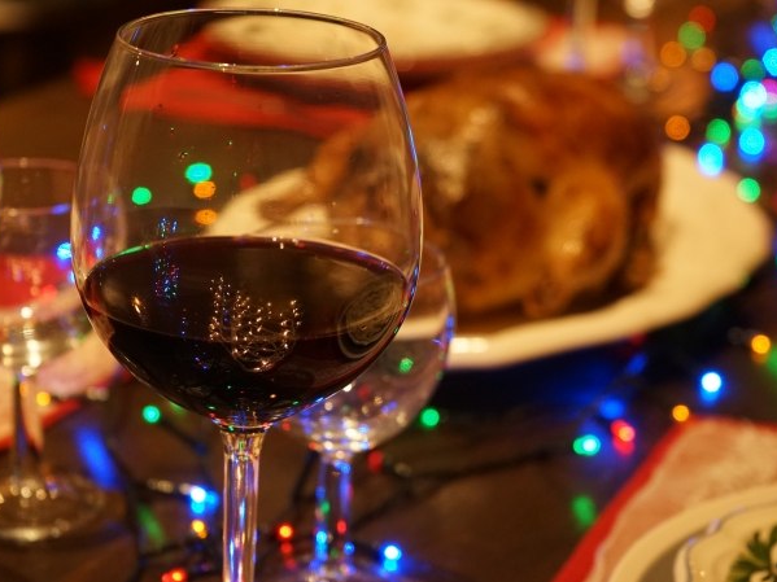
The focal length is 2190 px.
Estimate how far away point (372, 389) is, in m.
0.835
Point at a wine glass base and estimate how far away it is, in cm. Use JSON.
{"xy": [29, 507], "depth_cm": 87.1}
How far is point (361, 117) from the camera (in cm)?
71.8
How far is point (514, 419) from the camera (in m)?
0.965
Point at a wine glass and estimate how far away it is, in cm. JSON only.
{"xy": [22, 340], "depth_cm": 86.7}
